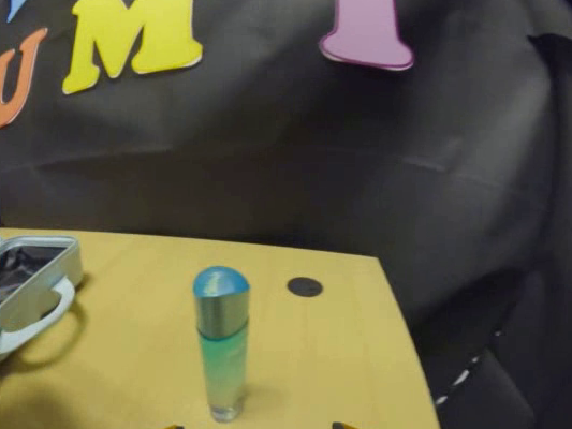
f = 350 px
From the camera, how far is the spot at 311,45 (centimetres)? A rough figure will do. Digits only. 59
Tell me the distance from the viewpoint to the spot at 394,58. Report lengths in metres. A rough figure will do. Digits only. 0.58
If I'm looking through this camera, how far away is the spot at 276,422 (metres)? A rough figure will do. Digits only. 0.26
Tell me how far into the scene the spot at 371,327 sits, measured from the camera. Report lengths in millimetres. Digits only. 427
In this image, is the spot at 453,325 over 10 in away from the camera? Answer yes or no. yes
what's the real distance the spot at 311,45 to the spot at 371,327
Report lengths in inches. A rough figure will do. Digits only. 22
